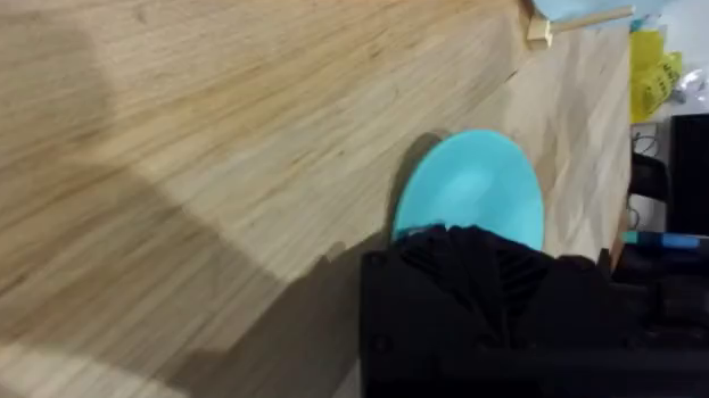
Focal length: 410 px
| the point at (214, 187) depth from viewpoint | 4.8 inches |
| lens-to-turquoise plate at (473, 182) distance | 8.1 inches |
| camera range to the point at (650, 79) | 68.4 inches |
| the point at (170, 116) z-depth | 4.3 inches |
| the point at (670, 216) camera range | 78.6 inches |
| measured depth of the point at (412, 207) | 7.7 inches |
